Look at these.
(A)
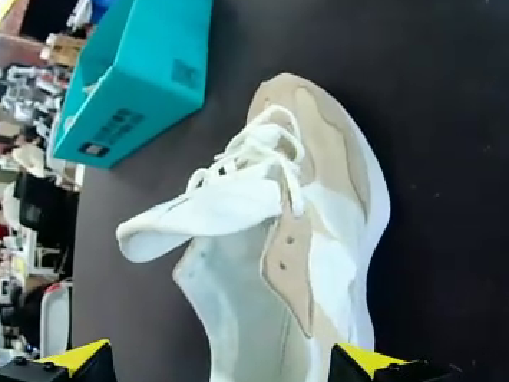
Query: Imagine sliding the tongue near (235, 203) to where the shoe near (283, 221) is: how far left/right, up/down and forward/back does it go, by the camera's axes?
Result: right: 2.5 cm, down: 0.8 cm and forward: 1.3 cm
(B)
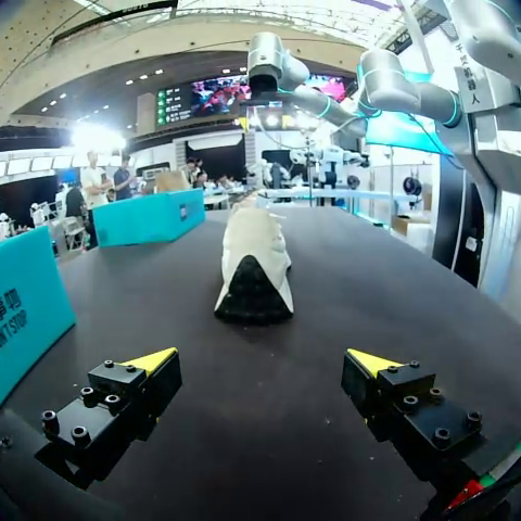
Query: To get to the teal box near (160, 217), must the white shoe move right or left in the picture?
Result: left
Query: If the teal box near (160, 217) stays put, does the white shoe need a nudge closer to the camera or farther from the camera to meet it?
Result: farther
